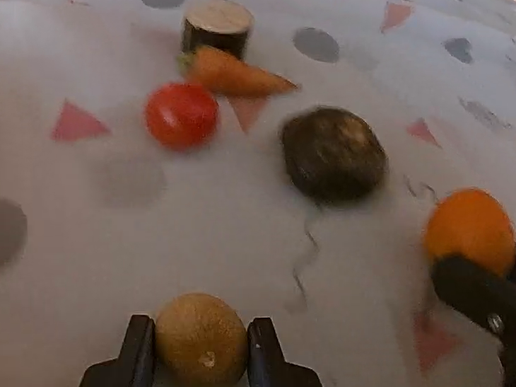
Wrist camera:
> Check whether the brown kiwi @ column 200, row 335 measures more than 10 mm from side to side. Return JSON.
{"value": true}
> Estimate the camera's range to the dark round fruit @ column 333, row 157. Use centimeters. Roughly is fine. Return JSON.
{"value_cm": 16}
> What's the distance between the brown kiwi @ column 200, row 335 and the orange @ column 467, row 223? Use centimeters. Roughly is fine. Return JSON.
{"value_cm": 11}
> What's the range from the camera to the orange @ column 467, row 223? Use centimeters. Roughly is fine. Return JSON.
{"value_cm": 14}
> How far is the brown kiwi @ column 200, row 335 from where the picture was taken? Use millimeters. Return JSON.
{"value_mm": 107}
